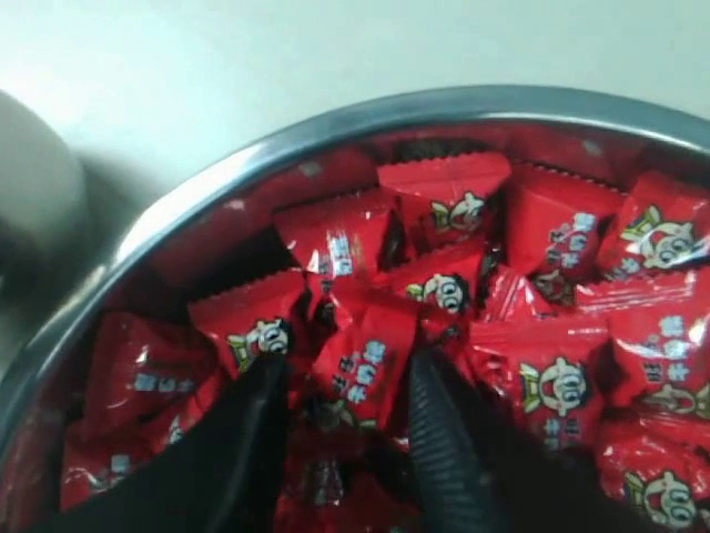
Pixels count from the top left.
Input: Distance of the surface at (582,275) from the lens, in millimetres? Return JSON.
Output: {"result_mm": 130}
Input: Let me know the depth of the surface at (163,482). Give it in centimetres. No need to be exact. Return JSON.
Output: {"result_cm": 7}
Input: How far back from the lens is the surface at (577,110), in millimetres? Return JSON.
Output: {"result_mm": 115}
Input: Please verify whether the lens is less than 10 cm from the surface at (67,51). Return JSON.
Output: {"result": false}
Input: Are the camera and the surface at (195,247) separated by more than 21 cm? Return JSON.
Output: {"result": false}
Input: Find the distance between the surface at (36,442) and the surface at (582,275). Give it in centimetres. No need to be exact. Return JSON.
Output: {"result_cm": 13}
